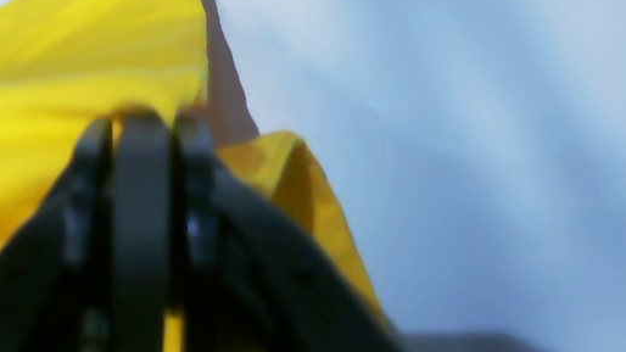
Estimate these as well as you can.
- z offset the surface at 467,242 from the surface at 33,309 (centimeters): 11.5
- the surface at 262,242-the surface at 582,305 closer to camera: surface at 262,242
